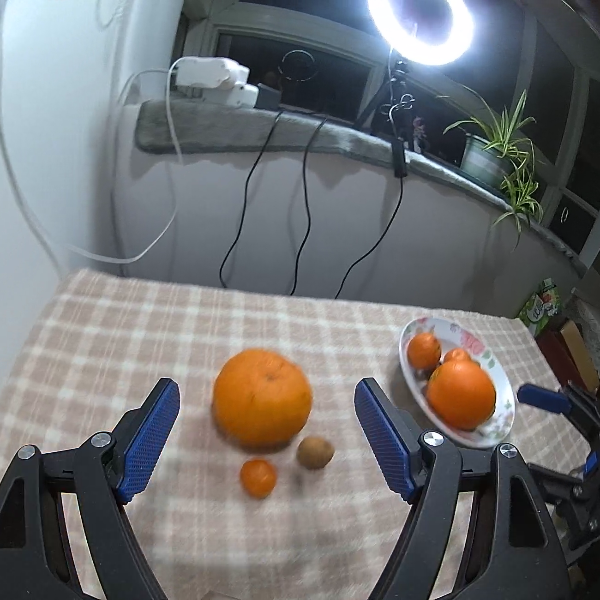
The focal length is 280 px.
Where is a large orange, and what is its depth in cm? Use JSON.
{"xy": [261, 407], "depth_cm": 17.4}
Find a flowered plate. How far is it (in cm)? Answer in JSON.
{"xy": [448, 332], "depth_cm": 31.0}
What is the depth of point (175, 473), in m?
0.169
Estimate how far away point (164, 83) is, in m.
0.351
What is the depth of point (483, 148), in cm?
42.2
